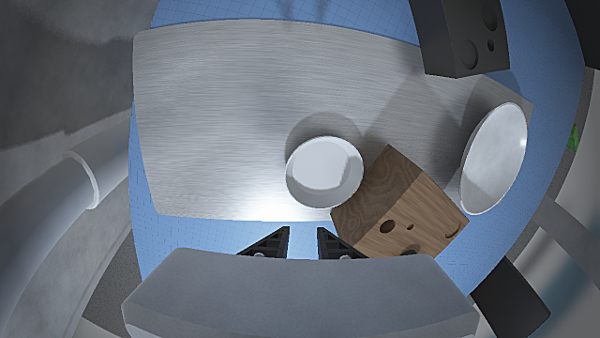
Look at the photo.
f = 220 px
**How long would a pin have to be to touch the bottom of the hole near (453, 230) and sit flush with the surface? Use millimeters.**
3

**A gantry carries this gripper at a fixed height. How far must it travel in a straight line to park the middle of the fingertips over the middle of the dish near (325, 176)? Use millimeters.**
33

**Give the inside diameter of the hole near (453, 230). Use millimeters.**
27

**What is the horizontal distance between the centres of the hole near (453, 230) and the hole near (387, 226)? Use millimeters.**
108

